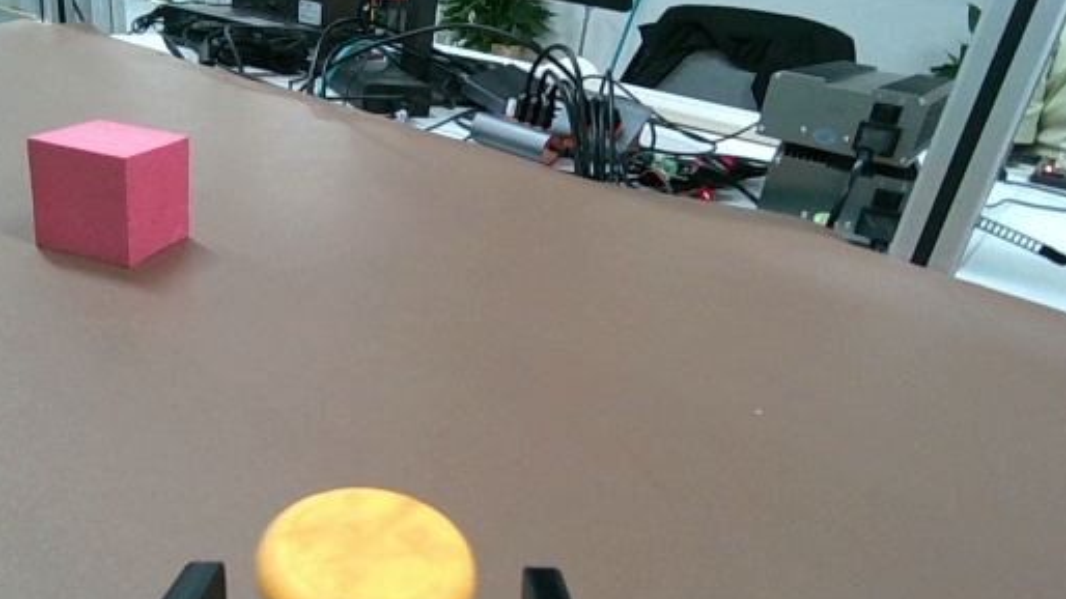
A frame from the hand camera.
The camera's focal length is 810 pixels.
- the red cube grasp width (cm): 7.9
- the red cube camera range (cm): 40.2
